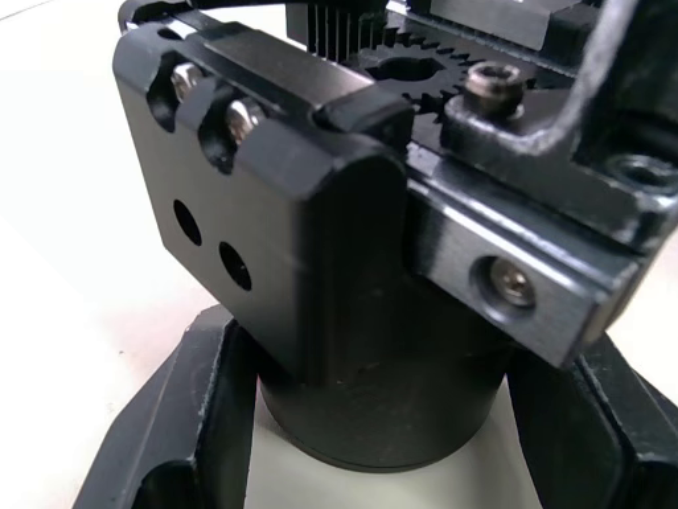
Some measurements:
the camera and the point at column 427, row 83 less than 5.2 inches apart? Yes.
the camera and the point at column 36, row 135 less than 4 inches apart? No.
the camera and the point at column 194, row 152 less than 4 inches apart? Yes.
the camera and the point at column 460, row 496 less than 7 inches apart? Yes.
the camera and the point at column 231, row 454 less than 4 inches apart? Yes.
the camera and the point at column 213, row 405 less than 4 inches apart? Yes.
